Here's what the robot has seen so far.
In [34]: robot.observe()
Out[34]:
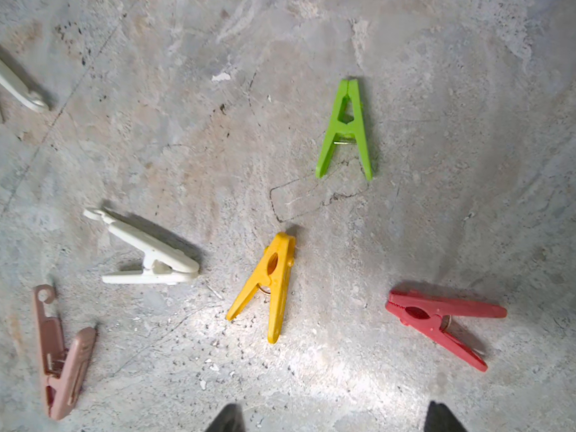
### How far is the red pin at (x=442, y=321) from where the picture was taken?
approx. 6.7 in

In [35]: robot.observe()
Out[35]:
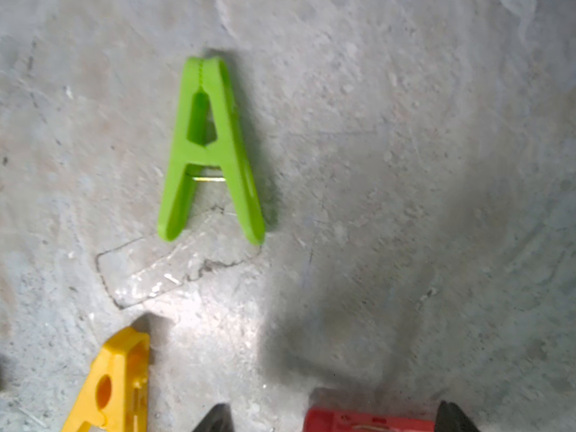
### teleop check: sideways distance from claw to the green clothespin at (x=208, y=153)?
left by 1.3 in

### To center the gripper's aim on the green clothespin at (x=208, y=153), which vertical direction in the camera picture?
up

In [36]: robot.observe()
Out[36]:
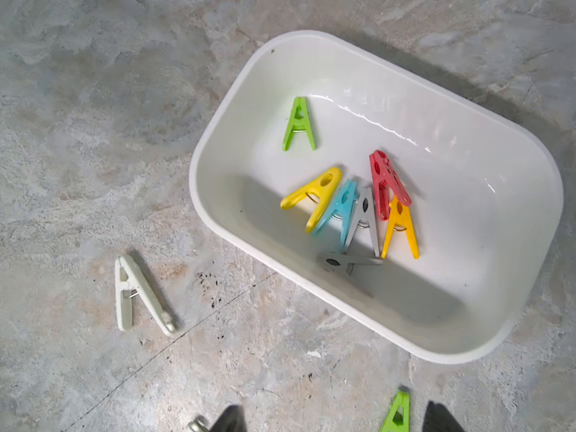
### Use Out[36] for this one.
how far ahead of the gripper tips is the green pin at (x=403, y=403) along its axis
approx. 4.7 in

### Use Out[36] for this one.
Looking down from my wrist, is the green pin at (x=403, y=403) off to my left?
no

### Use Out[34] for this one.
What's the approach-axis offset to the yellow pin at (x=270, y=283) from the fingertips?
approx. 3.5 in

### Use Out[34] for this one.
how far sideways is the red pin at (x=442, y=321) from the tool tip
right by 2.2 in

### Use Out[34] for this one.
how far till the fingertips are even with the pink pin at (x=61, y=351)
approx. 3.9 in

